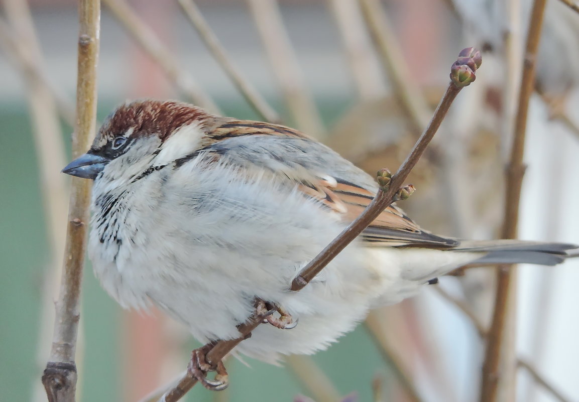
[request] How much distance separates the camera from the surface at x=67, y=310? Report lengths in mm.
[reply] Close to 266 millimetres.
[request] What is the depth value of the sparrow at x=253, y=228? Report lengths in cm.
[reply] Estimated at 28.2 centimetres.
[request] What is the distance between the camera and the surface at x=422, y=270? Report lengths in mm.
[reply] I'd estimate 307 millimetres.
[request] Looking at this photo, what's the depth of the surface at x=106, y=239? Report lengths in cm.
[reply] Roughly 29.6 centimetres from the viewpoint.
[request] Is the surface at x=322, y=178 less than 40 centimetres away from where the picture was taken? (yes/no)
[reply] yes
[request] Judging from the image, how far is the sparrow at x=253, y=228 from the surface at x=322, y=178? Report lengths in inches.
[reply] Looks like 1.2 inches.
